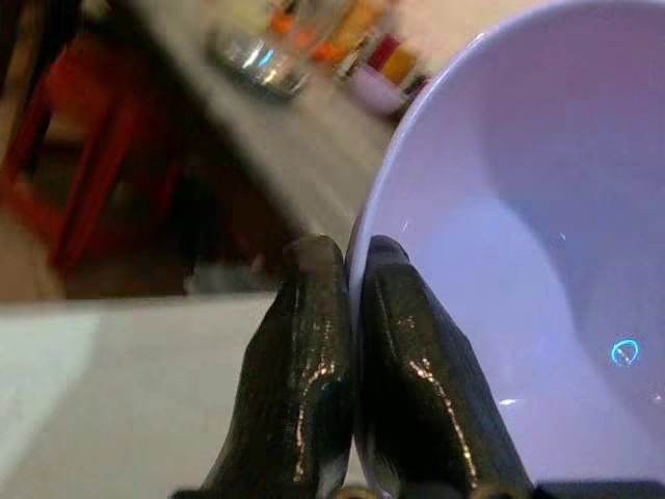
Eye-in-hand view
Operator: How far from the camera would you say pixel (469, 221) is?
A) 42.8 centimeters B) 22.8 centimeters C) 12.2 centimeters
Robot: C
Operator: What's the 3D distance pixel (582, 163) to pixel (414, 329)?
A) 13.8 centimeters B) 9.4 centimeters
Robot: B
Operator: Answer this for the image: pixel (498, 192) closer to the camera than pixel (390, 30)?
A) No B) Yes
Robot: B
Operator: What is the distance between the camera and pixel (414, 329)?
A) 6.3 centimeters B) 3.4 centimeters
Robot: A
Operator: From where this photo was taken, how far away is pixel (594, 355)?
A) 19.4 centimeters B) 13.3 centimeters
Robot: B
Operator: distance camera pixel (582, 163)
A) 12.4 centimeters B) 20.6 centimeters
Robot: A
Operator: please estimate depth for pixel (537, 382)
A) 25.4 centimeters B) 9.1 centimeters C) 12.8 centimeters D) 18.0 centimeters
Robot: C
